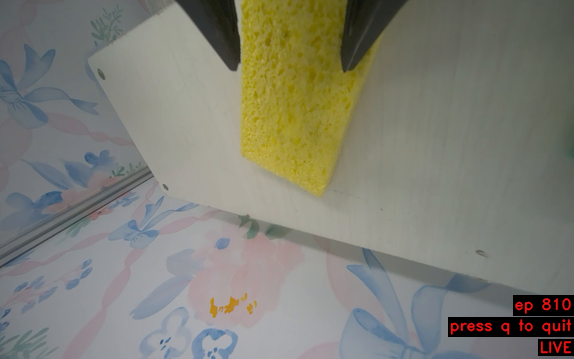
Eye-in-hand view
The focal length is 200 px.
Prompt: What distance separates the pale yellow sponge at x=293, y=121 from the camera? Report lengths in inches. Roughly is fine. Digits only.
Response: 5

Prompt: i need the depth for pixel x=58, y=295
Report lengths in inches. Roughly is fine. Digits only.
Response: 14

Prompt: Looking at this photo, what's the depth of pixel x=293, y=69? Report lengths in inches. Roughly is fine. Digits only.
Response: 4

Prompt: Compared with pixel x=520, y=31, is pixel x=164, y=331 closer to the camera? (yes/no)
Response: No

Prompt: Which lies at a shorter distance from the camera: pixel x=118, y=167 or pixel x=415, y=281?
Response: pixel x=415, y=281

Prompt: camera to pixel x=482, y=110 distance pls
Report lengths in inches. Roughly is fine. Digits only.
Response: 4

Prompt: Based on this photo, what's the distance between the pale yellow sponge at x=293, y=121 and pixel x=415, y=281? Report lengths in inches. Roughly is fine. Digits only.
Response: 10

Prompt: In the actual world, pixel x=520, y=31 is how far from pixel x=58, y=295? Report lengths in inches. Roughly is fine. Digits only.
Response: 25

